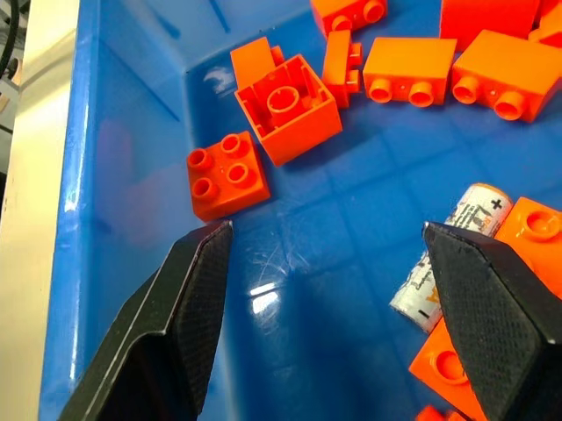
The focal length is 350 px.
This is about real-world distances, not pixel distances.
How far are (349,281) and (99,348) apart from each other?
8.2cm

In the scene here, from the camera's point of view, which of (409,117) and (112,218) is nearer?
(112,218)

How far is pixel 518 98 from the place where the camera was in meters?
0.114

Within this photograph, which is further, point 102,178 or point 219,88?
point 219,88

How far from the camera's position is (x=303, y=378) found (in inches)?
4.36

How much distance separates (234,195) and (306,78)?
5.5cm

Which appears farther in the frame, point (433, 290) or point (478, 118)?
point (478, 118)

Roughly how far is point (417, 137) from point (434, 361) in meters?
0.080

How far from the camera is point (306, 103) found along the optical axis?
141mm

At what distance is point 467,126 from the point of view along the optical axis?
0.127 metres

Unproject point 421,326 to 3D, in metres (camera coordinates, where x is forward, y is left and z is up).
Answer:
(0.102, -0.042, -0.034)

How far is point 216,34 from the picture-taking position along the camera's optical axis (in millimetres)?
183

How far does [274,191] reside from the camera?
14.1 cm

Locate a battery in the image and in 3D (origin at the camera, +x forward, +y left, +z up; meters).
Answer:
[419, 290], at (0.104, -0.042, -0.024)

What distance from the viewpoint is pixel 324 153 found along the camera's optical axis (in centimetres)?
14.2

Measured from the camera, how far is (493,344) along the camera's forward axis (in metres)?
0.067

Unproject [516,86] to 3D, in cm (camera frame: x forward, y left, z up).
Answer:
(11.3, -7.8, 4.1)

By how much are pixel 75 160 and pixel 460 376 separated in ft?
0.398
